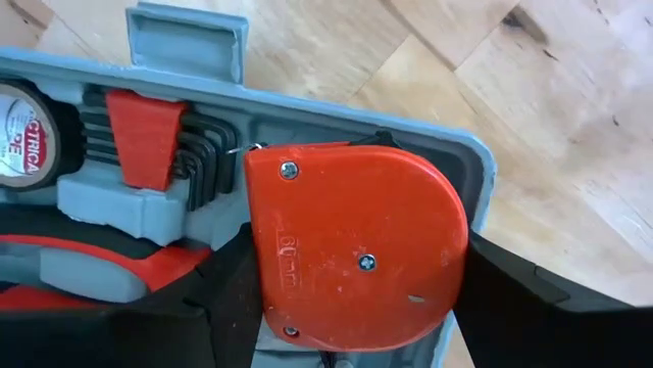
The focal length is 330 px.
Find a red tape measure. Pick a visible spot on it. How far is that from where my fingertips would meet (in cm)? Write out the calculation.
Where the fingertips would meet: pixel (358, 241), depth ~ 10.9 cm
Red tape measure: pixel (356, 245), depth ~ 8.3 cm
Ahead = object depth - fingertip depth = 8.3 - 10.9 = -2.6 cm
Right of the fingertips ~ -0.3 cm
Down from the fingertips ~ -0.3 cm
Distance = sqrt(ahead**2 + right**2 + down**2) = sqrt((-2.6)**2 + (-0.3)**2 + (-0.3)**2) = 2.6 cm
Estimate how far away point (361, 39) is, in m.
0.122
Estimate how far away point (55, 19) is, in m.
0.134
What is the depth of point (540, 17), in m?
0.113
